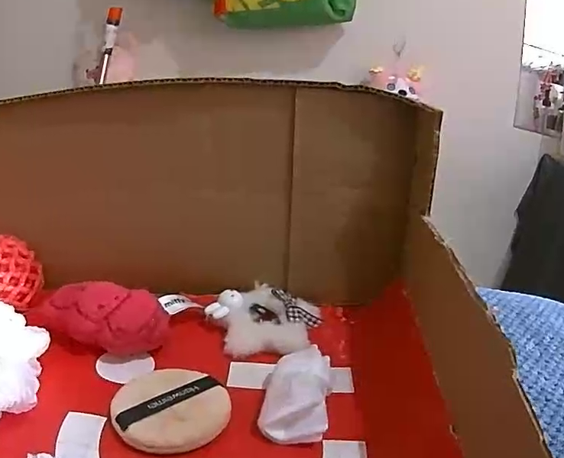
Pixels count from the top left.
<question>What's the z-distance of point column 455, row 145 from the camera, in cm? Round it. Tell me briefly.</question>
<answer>It's roughly 118 centimeters from the lens.</answer>
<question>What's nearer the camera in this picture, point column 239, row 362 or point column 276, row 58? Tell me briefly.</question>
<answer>It's point column 239, row 362.</answer>
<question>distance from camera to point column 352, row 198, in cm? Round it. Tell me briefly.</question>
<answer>That's 28 centimeters.</answer>
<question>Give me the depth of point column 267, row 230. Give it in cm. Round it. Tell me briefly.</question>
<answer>Point column 267, row 230 sits about 29 centimeters away.</answer>
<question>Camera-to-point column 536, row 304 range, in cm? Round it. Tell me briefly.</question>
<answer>Maybe 34 centimeters.</answer>
